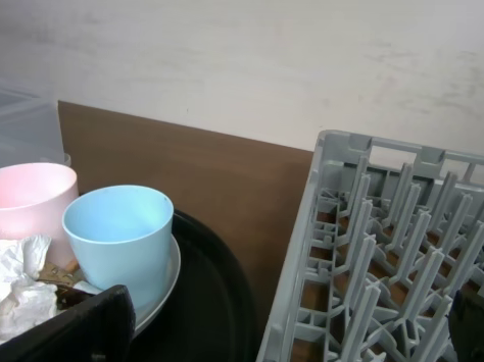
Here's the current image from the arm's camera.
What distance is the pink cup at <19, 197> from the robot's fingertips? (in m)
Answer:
around 0.313 meters
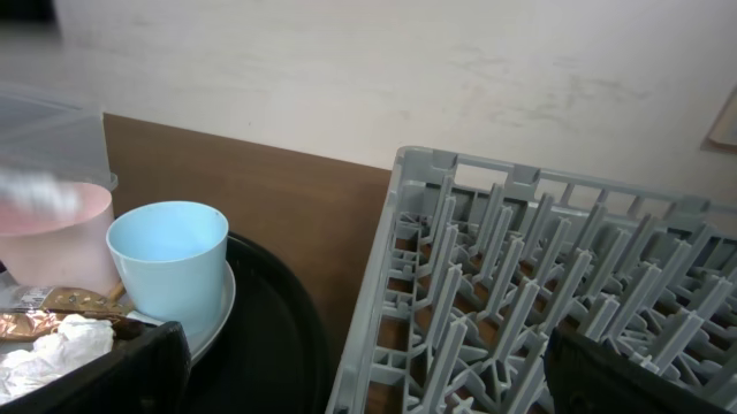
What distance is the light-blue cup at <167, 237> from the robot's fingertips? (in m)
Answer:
around 0.252 meters
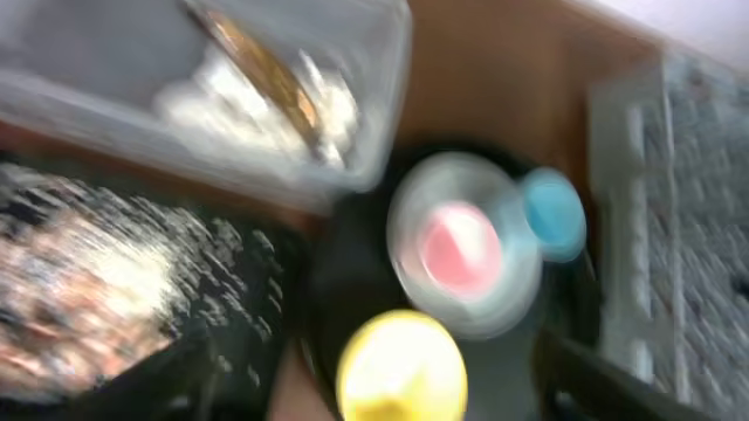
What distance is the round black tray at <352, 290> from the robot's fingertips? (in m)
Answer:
around 0.292 meters
